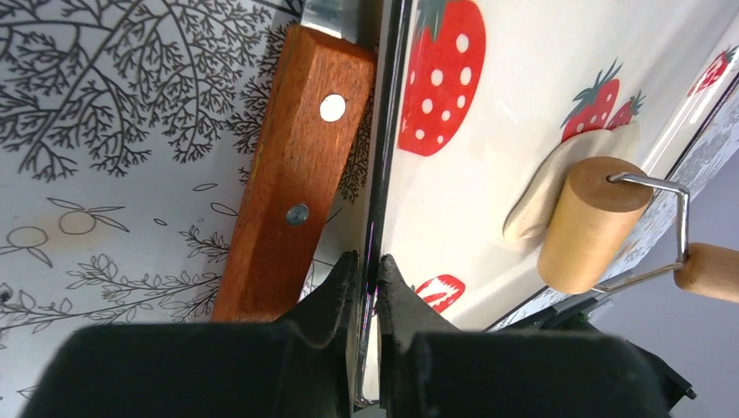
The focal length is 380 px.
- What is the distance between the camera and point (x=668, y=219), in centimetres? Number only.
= 63.0
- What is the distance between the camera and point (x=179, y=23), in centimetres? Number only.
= 7.4
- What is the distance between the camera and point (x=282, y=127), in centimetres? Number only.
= 8.8
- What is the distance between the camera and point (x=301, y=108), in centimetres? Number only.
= 8.5
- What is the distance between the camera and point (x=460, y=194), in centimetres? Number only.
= 16.9
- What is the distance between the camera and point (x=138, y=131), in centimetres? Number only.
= 8.1
